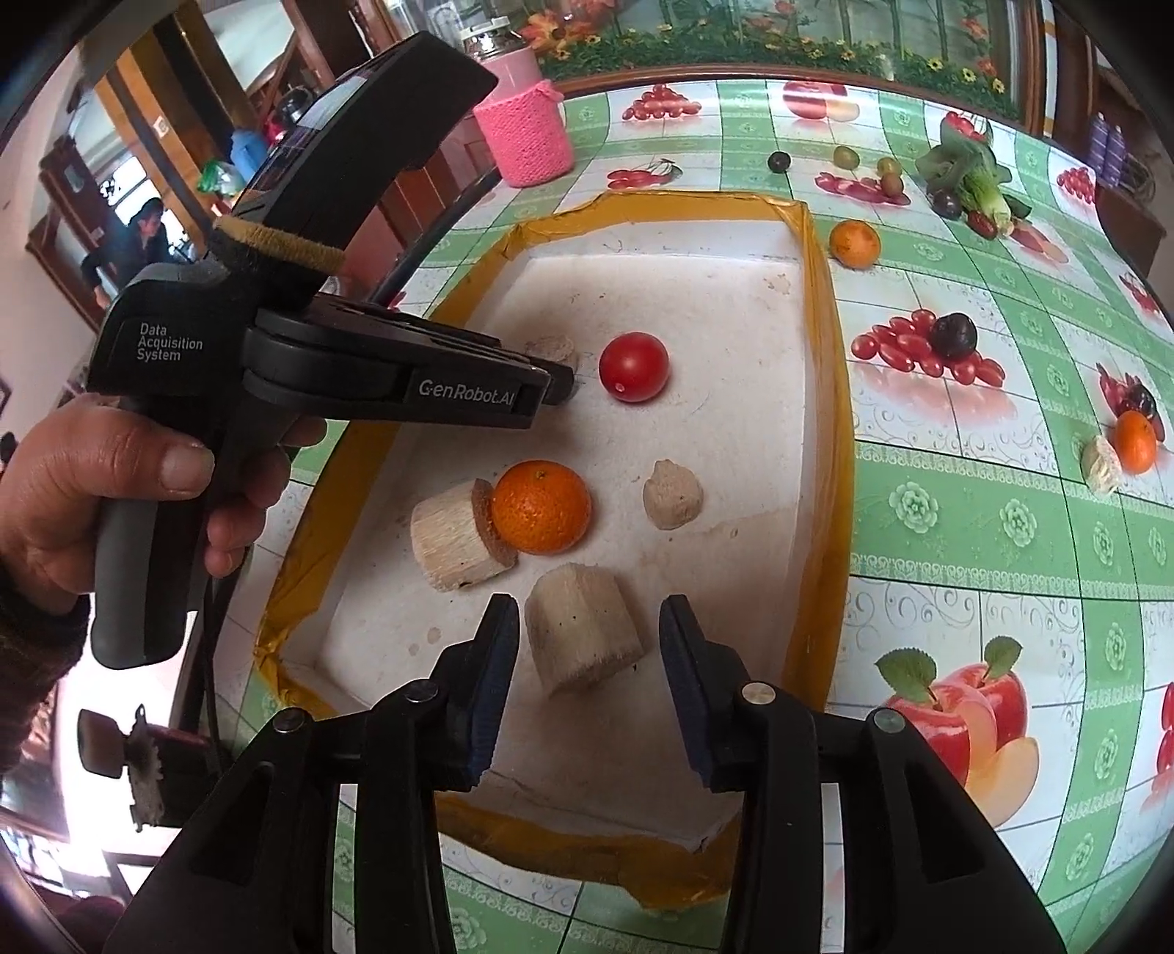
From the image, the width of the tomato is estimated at 0.030 meters.
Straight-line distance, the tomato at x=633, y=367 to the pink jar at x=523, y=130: 0.318 meters.
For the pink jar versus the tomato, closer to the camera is the tomato.
